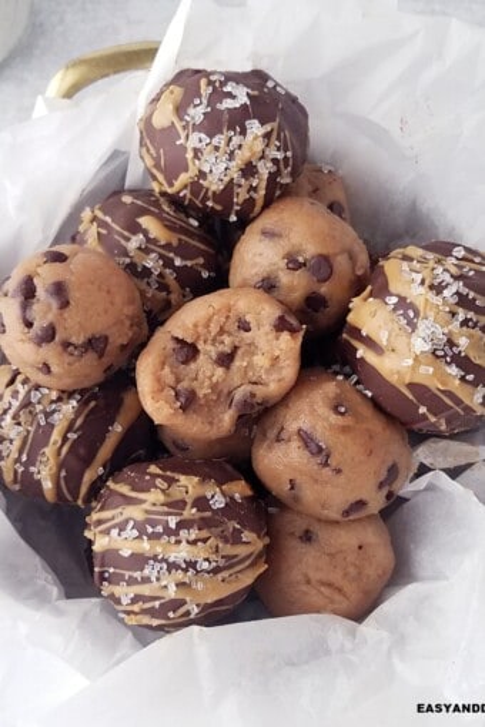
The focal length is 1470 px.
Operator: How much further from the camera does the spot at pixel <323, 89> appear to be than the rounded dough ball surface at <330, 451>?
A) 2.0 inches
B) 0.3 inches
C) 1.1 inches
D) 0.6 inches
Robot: A
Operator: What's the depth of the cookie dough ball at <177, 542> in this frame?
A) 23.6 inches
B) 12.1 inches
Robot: B
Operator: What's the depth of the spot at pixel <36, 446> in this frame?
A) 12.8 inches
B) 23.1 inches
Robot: A
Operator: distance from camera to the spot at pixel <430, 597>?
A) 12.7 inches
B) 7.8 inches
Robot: A
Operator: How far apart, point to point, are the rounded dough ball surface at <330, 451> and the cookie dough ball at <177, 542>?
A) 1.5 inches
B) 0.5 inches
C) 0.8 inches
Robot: A
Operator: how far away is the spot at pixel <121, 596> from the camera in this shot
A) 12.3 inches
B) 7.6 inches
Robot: A
